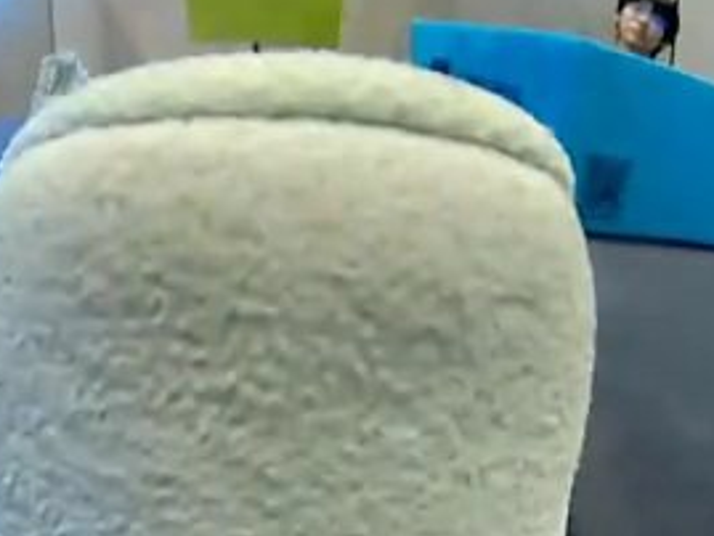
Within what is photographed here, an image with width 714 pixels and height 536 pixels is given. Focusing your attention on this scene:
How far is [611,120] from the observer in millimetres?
365

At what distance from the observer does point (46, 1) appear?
5.092 feet

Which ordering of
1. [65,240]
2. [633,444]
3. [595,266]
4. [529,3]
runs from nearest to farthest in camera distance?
[65,240] < [633,444] < [595,266] < [529,3]

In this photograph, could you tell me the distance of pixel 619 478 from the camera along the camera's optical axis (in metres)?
0.171

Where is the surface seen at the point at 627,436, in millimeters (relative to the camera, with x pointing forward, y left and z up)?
(193, -108, -59)

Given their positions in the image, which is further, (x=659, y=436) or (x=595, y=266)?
(x=595, y=266)

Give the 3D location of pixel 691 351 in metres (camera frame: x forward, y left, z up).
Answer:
(0.261, -0.182, -0.035)

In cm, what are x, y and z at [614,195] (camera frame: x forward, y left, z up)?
(39.2, -19.6, 6.1)

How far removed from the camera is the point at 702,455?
187mm

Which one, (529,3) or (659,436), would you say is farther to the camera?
(529,3)

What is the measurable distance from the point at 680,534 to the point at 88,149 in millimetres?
194

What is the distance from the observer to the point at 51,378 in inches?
1.66

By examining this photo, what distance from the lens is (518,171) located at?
52 mm

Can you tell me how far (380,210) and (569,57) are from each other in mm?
376

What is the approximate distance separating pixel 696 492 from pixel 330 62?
20.0 centimetres

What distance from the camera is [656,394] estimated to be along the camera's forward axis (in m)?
0.222

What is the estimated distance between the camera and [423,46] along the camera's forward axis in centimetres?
62.7

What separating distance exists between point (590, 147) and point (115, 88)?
15.11 inches

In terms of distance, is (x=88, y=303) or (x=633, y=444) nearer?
(x=88, y=303)

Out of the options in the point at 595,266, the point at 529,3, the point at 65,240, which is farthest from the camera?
the point at 529,3

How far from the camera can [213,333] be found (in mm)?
43

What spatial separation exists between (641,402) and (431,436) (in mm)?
207

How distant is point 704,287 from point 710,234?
116 mm
